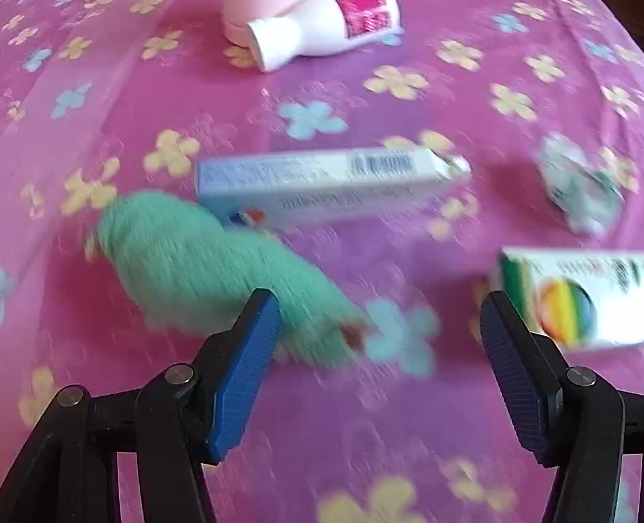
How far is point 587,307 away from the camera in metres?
0.155

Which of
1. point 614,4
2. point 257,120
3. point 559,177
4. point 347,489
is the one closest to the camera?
point 347,489

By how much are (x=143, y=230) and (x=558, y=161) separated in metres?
0.216

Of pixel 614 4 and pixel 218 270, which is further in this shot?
pixel 614 4

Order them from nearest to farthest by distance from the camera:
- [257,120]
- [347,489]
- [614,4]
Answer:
[347,489] → [257,120] → [614,4]

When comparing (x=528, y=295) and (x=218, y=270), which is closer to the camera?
(x=218, y=270)

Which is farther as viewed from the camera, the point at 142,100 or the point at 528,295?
the point at 142,100

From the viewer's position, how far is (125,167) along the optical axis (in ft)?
0.738

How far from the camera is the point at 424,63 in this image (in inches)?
10.64

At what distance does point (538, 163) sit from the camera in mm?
227

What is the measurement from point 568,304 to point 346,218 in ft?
0.389

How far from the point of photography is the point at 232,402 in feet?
0.277

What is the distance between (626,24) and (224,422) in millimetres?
1526

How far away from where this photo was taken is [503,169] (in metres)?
0.225

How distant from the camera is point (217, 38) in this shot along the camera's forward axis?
28.4cm

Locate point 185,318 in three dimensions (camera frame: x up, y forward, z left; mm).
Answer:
(-22, 140, 50)

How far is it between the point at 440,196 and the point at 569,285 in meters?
0.090

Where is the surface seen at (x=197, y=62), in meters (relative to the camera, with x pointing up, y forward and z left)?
(0.149, 0.270, 0.102)

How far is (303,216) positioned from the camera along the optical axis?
19.0cm

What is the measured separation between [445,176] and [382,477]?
139 mm

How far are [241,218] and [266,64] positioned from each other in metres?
0.131

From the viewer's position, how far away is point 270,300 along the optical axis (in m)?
0.119

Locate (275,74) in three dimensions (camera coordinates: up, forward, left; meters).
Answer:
(0.132, 0.262, 0.036)
